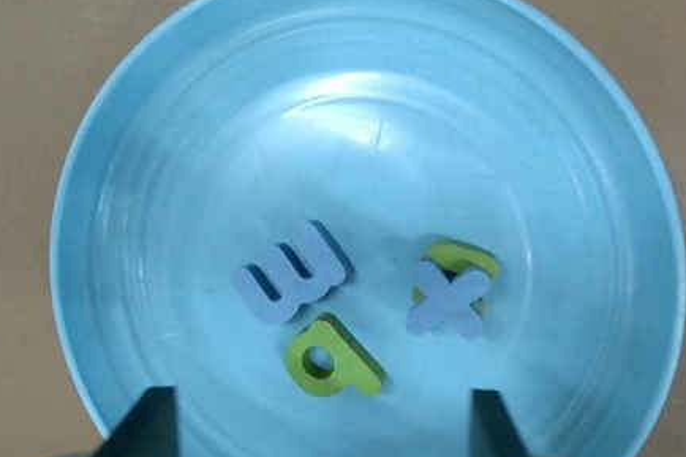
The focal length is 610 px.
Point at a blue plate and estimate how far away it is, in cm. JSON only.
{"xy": [389, 100], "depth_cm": 20.1}
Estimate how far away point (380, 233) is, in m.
0.208
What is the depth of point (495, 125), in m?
0.193
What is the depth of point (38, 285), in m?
0.235
